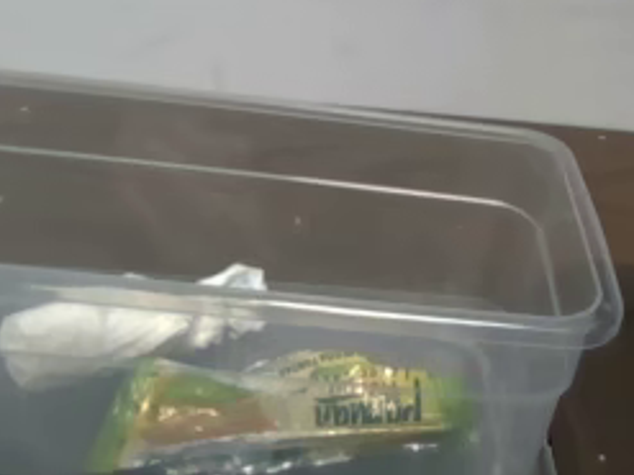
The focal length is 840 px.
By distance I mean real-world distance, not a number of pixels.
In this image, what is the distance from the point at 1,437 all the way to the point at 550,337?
0.184m

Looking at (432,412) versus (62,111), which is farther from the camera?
(62,111)

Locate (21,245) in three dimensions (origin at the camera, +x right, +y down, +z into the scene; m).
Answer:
(-0.131, 0.004, 0.389)

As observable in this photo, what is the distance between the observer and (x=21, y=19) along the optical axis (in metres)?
0.583

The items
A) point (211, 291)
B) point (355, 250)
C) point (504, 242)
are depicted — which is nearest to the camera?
point (211, 291)

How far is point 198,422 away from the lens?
0.951 ft

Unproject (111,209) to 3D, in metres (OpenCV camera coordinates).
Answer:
(-0.088, -0.012, 0.375)

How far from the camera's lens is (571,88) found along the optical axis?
0.593 m

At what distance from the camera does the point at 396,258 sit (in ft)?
1.229

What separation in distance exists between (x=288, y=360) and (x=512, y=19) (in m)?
0.396

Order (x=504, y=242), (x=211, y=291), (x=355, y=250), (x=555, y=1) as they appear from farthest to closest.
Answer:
(x=555, y=1)
(x=355, y=250)
(x=504, y=242)
(x=211, y=291)

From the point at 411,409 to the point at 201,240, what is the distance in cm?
14.7

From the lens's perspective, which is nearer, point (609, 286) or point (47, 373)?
point (609, 286)

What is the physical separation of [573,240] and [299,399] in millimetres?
105

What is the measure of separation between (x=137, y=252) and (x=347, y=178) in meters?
0.105

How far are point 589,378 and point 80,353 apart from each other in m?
0.221

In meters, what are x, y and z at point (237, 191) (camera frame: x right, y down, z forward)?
(-0.033, -0.020, 0.364)

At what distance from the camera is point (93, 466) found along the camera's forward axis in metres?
0.287

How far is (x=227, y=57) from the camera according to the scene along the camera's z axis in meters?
0.592

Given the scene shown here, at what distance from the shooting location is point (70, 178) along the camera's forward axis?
1.205ft

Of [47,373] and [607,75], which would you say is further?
[607,75]

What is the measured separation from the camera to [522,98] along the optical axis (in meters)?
0.598

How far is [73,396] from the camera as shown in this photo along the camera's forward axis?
0.274 meters
